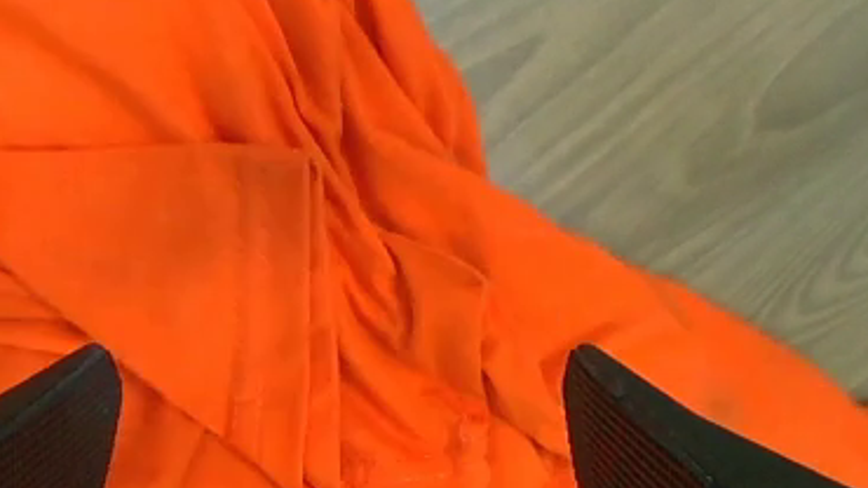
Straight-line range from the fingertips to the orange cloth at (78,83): 11.4 centimetres.
